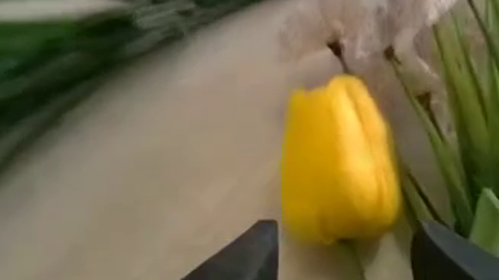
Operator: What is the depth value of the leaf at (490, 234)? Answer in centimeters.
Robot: 11.8cm from the camera.
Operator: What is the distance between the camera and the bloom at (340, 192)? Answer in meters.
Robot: The depth is 0.122m.
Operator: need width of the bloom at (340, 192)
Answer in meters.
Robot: 0.029m or so.
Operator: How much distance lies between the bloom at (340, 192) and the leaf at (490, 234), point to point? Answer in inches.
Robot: approx 1.5in
